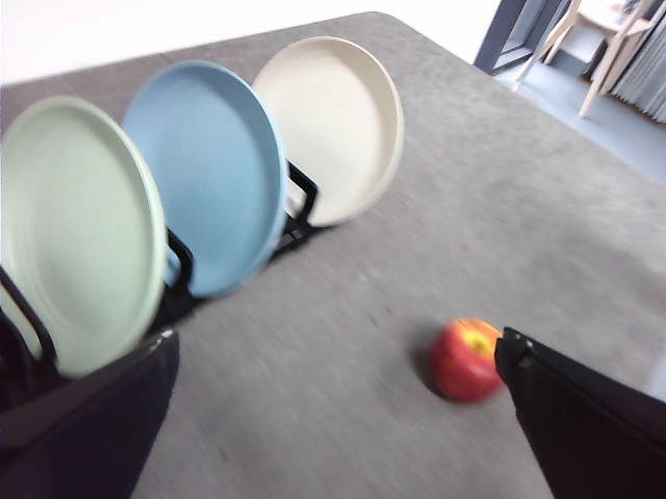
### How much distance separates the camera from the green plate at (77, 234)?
38.6 cm

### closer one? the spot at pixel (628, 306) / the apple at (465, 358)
The apple at (465, 358)

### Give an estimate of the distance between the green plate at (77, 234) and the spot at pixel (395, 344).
30.8 cm

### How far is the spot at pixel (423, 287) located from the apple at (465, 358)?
14.1 cm

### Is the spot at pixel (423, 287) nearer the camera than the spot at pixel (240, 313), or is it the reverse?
The spot at pixel (240, 313)

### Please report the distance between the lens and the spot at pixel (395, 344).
48.4 cm

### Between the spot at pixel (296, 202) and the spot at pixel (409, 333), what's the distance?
19.1 cm

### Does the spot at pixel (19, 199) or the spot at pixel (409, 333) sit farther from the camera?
The spot at pixel (409, 333)

